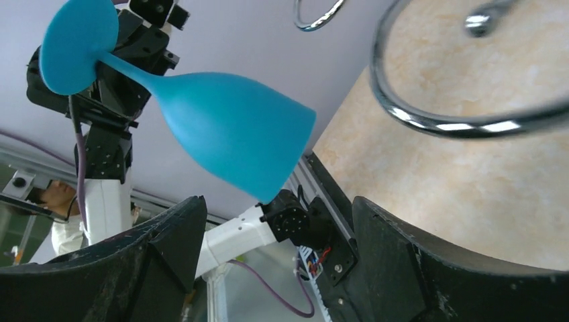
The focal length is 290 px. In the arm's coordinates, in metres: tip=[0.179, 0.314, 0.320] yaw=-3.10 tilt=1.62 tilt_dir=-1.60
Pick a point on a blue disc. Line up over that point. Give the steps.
Blue disc: pixel (82, 33)
Spot straight below the gripper: (541, 315)
Gap right in the picture ≈ -0.036 m
Gap up in the picture ≈ 0.102 m
Picture right, in the arm's axes = (cos(yaw), sin(yaw)) = (cos(-3.10), sin(-3.10)) = (-0.999, -0.042)
Picture up, in the arm's axes = (-sin(yaw), cos(yaw)) = (0.042, -0.999)
Move = gap right · picture right + gap up · picture up = -0.036 · (-0.999, -0.042) + 0.102 · (0.042, -0.999) = (0.040, -0.100) m
Target = tip + move = (0.179, 0.314) + (0.040, -0.100) = (0.219, 0.214) m
Distance to move = √(0.040² + (-0.100)²) = 0.108 m
Already lined up (within 0.02 m)? 0.108 ≥ 0.02, so no
